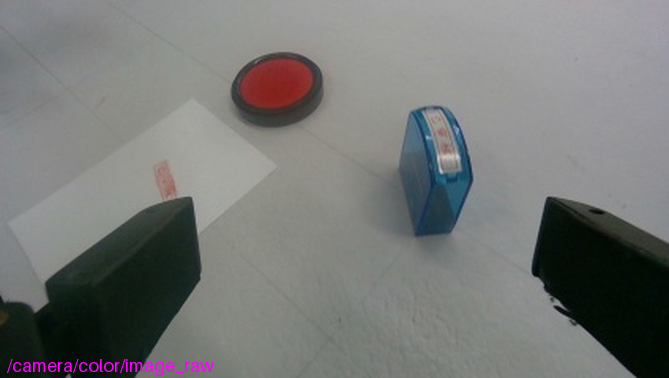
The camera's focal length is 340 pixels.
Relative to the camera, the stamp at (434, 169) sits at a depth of 15.3 centimetres.
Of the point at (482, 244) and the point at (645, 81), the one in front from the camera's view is the point at (482, 244).
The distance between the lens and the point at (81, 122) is 27.0 centimetres.
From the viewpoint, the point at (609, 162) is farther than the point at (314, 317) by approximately 3.2 centimetres.
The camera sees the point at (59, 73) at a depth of 30.6 centimetres.
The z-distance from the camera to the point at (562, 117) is 23.1 centimetres.
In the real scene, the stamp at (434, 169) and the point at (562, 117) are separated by 14.0 centimetres, point to point.
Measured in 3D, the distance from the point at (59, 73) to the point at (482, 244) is 37.4 centimetres.
